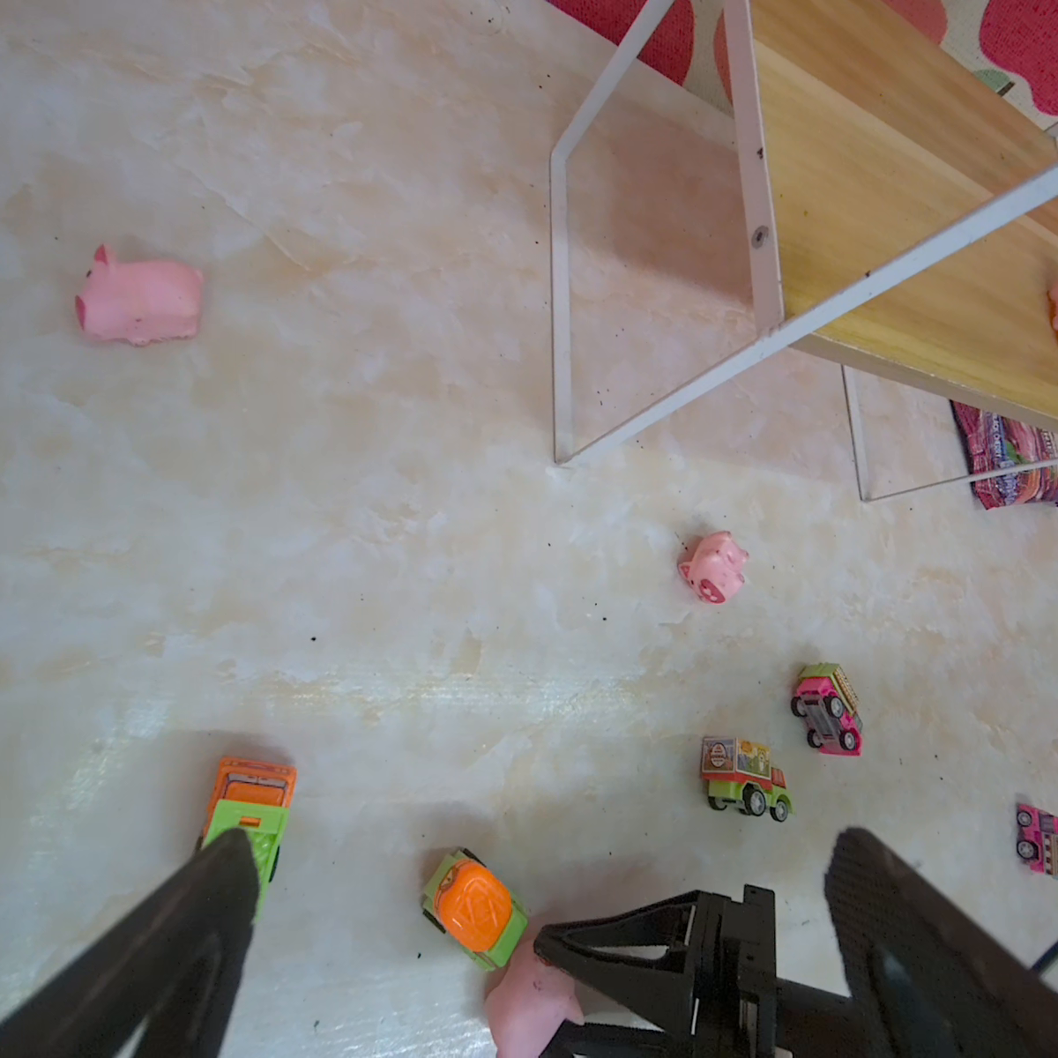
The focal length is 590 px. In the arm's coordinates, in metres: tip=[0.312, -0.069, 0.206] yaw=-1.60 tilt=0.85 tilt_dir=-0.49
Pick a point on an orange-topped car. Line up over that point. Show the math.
Orange-topped car: pixel (473, 909)
Spot straight below the gripper: (340, 756)
Error right in the picture ≈ 0.052 m
Error up in the picture ≈ -0.056 m
Picture right, in the arm's axes = (cos(yaw), sin(yaw)) = (cos(-1.60), sin(-1.60)) = (-0.029, -1.000)
Picture up, in the arm's axes = (-sin(yaw), cos(yaw)) = (1.000, -0.029)
Move = error right × picture right + error up × picture up = 0.052 × (-0.029, -1.000) + (-0.056) × (1.000, -0.029) = (-0.058, -0.050) m
Goal = tip + move = (0.312, -0.069) + (-0.058, -0.050) = (0.254, -0.119) m
Length of the move = √((-0.058)² + (-0.050)²) = 0.077 m
Lined up before moving (within 0.02 m)? 0.077 ≥ 0.02, so no
